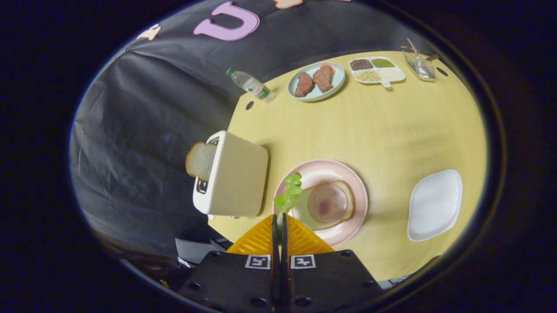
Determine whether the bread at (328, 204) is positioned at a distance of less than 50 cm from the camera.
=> yes
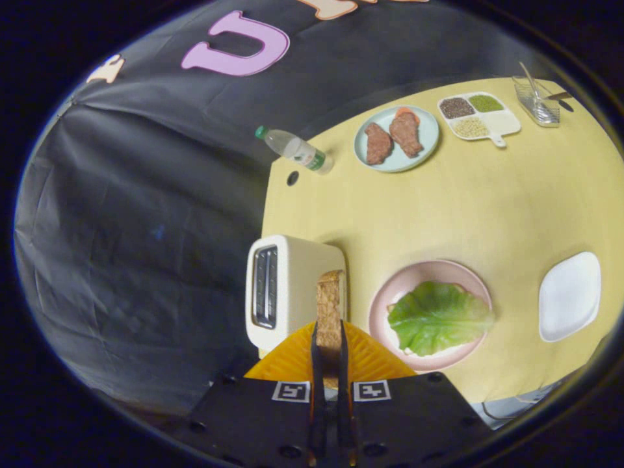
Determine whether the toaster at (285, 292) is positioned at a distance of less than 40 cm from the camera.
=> yes
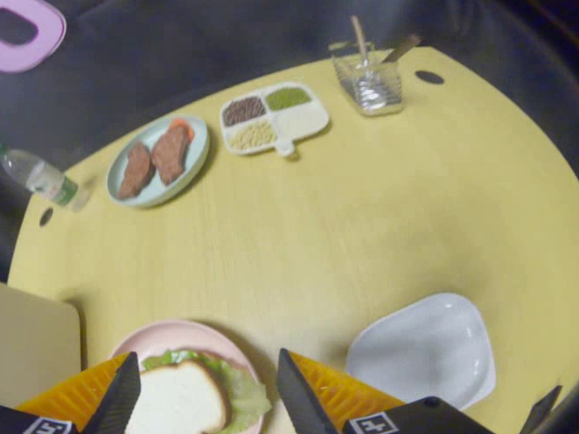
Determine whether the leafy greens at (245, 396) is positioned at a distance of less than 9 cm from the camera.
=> no
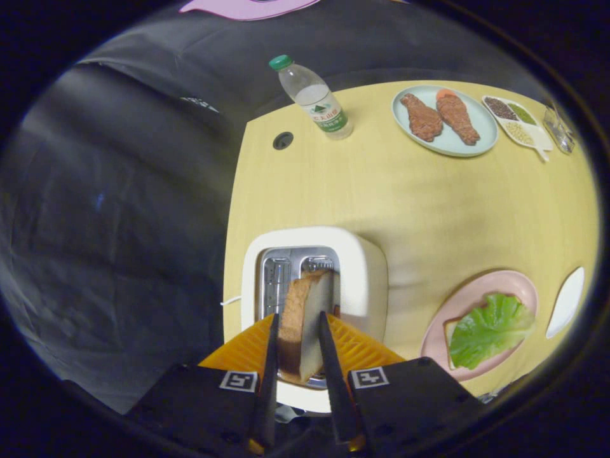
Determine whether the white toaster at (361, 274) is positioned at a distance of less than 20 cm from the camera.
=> yes
